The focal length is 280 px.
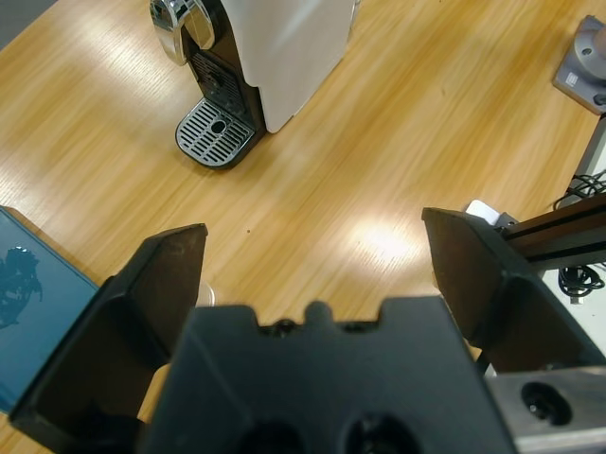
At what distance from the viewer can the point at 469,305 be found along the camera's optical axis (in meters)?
0.087

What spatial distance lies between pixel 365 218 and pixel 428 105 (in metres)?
0.201

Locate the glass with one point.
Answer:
[205, 296]

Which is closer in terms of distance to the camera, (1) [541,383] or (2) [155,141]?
(1) [541,383]

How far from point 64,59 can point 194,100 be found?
0.206 meters

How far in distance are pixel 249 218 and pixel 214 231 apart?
0.047 meters

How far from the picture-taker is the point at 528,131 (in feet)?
1.349

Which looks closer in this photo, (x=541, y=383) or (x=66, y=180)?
(x=541, y=383)

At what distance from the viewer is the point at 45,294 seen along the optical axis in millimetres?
330

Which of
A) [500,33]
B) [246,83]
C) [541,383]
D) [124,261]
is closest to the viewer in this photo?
[541,383]

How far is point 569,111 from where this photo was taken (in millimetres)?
422

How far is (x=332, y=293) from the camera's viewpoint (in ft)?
1.155

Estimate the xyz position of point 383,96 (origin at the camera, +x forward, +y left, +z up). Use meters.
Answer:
(0.409, -0.108, 0.216)

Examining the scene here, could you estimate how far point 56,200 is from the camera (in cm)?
35.5

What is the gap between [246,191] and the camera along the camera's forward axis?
372 mm

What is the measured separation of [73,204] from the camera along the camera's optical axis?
35.5 centimetres

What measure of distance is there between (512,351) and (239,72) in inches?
11.85

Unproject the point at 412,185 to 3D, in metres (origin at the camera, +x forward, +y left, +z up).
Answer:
(0.385, -0.141, 0.081)
